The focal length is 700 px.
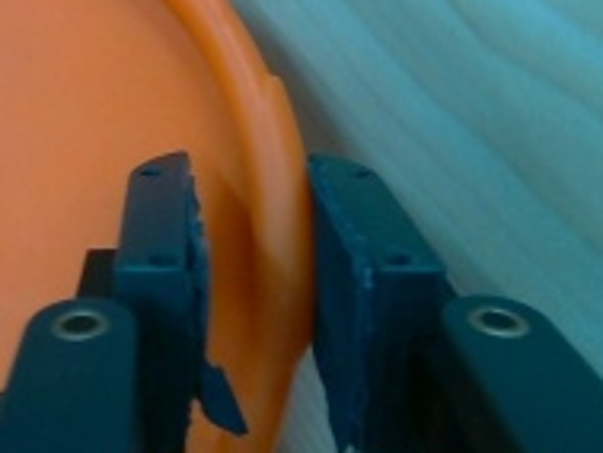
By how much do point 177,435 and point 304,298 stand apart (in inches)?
1.00

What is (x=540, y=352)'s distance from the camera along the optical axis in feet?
0.223

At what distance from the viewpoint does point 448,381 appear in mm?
69

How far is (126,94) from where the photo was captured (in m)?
0.117

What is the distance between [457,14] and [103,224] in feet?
0.264

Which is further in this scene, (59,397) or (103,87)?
(103,87)

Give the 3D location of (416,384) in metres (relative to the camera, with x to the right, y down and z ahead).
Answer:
(0.012, 0.016, 0.078)

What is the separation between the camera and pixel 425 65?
13.7cm

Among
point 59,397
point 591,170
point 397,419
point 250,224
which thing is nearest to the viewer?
point 59,397

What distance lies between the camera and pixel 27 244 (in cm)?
11.3

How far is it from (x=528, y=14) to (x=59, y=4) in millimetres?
90

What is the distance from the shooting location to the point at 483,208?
0.431ft

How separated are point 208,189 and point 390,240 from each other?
0.122 ft

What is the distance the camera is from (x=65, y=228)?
112 mm

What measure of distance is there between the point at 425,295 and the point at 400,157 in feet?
0.201

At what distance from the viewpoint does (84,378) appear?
59 mm

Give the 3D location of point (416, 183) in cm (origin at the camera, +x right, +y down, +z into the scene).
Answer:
(2.1, -0.8, 13.3)

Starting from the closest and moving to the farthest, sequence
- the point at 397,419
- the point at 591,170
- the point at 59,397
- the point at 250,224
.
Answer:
the point at 59,397 → the point at 397,419 → the point at 250,224 → the point at 591,170

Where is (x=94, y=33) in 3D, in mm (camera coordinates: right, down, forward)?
(-38, -35, 120)

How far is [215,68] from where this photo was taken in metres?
0.100

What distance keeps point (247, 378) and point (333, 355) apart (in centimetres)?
1.4

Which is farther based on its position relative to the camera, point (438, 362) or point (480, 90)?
point (480, 90)
